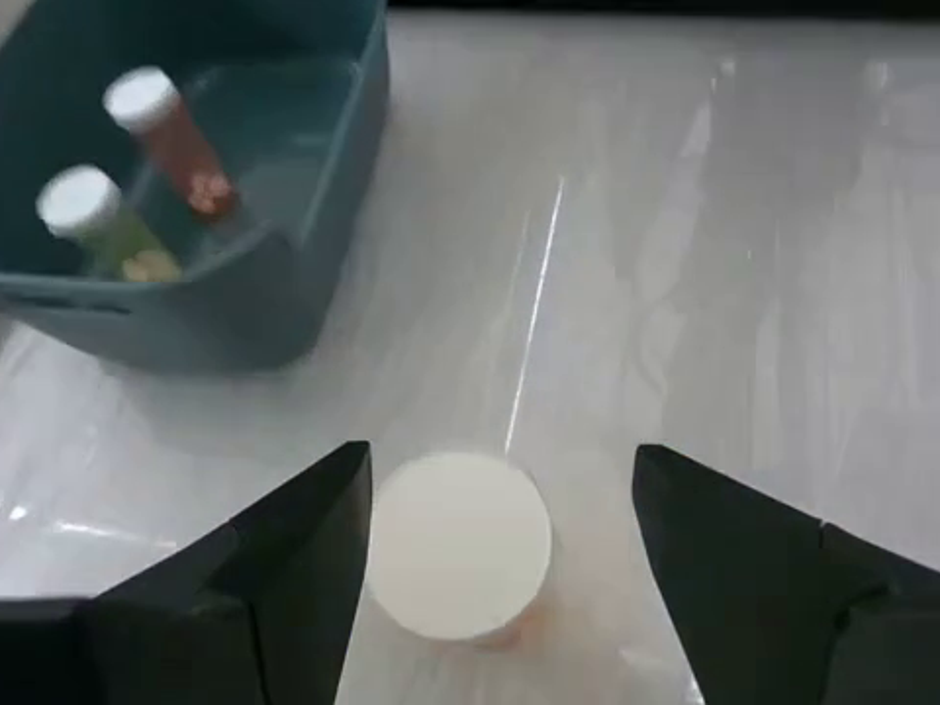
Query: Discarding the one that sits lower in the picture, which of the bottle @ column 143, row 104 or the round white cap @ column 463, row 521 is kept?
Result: the bottle
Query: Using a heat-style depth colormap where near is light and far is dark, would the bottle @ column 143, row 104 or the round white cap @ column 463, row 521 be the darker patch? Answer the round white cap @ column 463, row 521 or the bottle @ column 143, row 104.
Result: the bottle
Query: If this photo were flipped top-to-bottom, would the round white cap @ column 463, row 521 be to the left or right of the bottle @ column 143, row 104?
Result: right
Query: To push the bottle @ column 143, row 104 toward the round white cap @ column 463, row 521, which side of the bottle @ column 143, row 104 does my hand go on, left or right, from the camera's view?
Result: left
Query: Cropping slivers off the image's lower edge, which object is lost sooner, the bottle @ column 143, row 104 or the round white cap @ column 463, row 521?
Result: the round white cap
